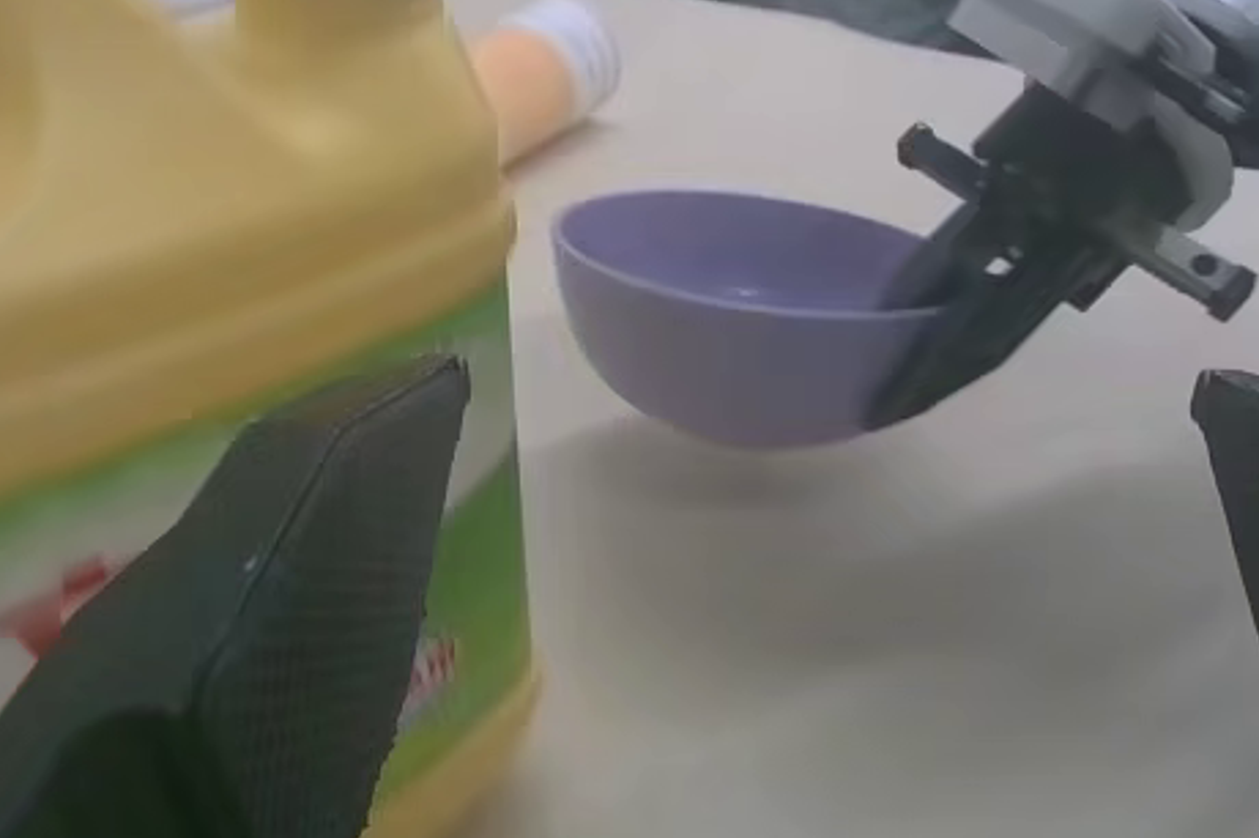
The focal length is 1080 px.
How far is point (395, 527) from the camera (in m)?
0.082
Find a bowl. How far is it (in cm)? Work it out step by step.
Position in the image: (721, 310)
Edge pixels: (570, 320), (929, 320)
Size in pixels = 929 - 570 = 359 px
True size ≈ 9.8 cm
Distance from the camera = focal length · true size / size in pixels = 1080 · 9.8 / 359 = 29.5 cm
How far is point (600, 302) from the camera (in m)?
0.288
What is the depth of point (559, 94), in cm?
59.7
